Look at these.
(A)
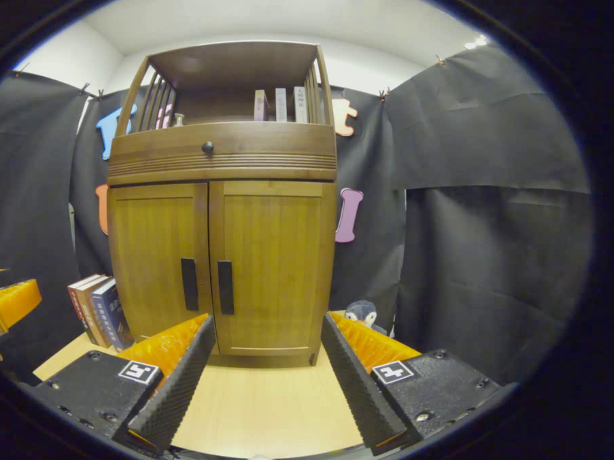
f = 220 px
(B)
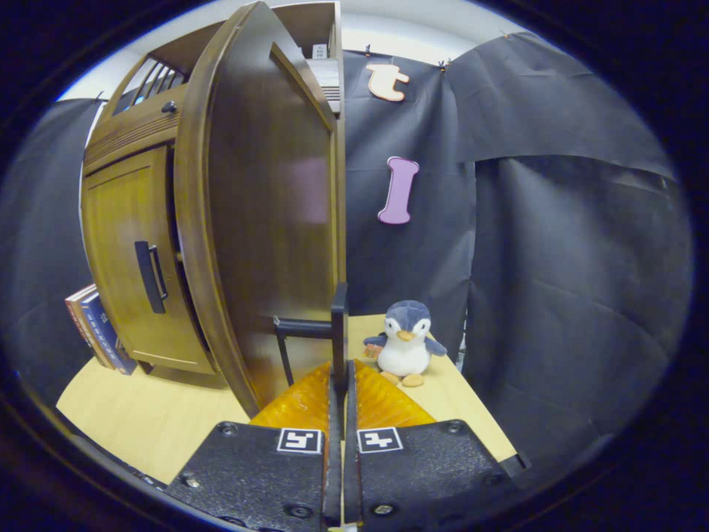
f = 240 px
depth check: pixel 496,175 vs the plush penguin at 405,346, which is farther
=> pixel 496,175
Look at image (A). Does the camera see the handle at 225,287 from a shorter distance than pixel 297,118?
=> yep
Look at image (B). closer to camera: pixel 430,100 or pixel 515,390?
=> pixel 515,390
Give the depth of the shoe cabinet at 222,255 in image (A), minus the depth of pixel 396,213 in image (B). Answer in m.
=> -0.493 meters
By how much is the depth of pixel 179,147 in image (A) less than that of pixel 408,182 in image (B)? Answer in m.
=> 0.502 meters
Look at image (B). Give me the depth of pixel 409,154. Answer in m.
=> 0.871 meters
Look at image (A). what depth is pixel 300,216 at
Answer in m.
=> 0.471 meters
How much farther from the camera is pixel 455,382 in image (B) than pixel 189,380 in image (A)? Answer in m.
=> 0.409 meters
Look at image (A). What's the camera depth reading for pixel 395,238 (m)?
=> 1.179 meters
